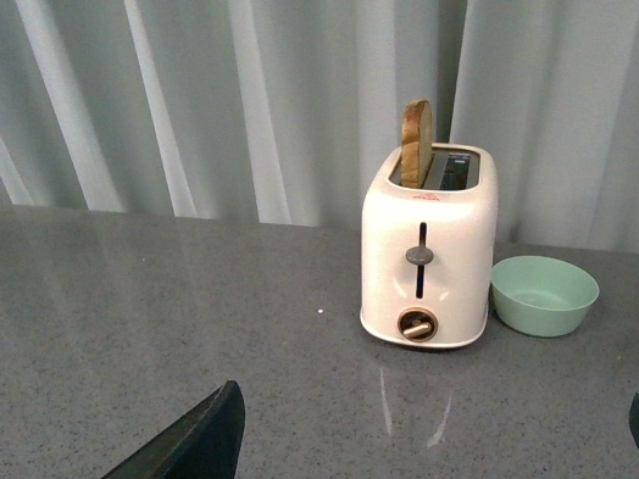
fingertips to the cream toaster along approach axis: 12.6 inches
